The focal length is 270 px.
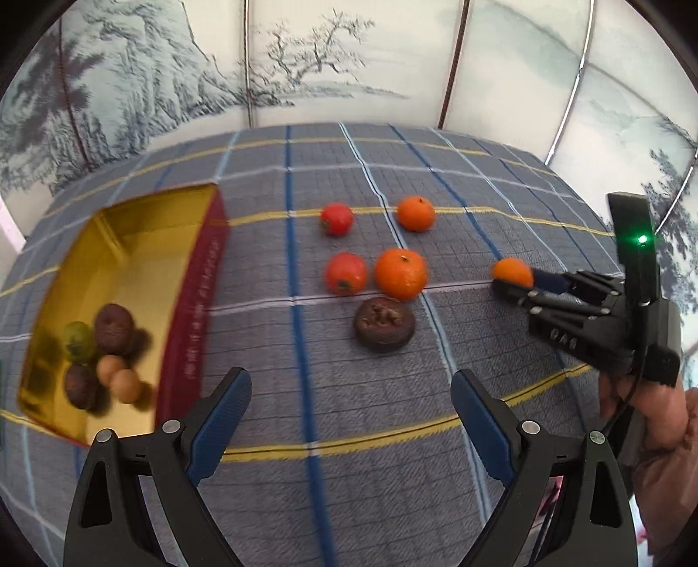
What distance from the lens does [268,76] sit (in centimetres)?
44.1

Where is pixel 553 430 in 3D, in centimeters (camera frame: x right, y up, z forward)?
(16.0, -10.6, 14.5)

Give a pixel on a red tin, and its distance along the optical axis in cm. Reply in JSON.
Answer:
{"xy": [199, 314], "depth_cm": 16.5}

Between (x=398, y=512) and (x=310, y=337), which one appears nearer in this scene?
(x=398, y=512)

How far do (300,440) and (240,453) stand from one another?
0.129ft

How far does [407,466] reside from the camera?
0.14 m

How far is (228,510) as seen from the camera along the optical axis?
109mm

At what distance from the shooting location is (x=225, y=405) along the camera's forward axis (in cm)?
8.1

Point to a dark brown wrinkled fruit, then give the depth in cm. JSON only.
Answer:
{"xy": [384, 325], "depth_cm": 17.0}

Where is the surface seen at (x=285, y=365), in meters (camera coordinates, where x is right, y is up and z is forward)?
(-0.044, -0.048, 0.172)

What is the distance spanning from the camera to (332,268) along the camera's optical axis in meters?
0.19

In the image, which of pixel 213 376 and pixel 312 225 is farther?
pixel 312 225

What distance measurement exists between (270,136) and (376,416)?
46.7cm

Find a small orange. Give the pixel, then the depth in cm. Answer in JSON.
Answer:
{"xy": [511, 271], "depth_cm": 20.0}

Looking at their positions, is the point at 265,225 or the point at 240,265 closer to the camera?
the point at 240,265

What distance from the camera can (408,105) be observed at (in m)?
0.55

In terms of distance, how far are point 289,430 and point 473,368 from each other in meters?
0.14

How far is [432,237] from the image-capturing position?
0.26 meters

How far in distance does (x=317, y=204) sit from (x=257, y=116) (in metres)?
0.45

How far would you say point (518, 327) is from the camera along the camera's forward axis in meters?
0.20
